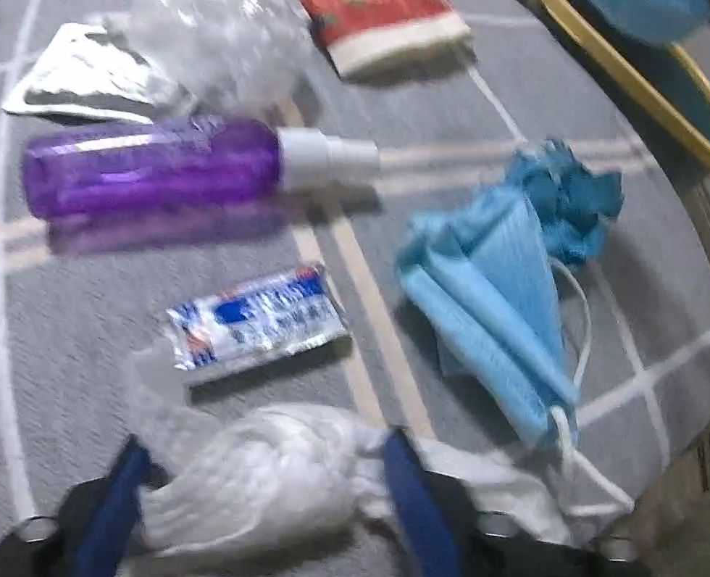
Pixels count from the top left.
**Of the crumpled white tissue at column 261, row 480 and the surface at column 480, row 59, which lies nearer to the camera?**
The crumpled white tissue at column 261, row 480

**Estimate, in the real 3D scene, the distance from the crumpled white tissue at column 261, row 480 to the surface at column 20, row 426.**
Approx. 3.3 in

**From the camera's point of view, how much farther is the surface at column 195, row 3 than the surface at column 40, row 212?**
Approx. 0.9 in

